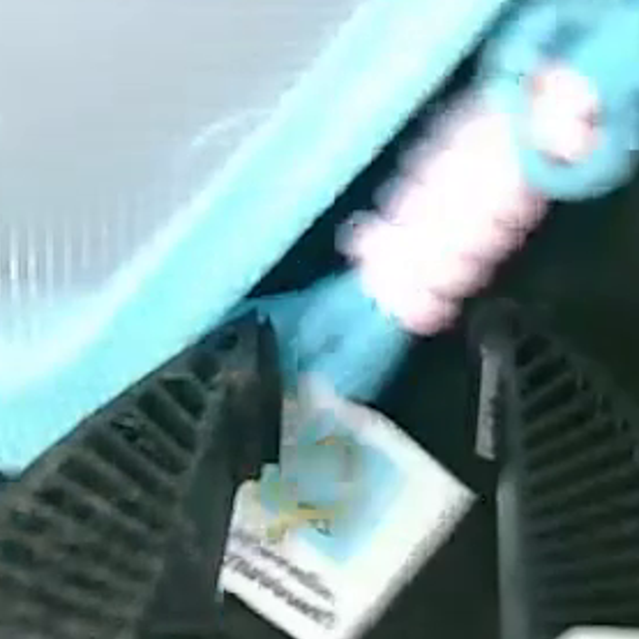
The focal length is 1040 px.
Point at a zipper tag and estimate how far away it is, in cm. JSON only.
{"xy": [328, 543], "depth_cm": 13.6}
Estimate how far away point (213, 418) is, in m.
0.111
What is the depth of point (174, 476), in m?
0.103
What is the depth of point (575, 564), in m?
0.091
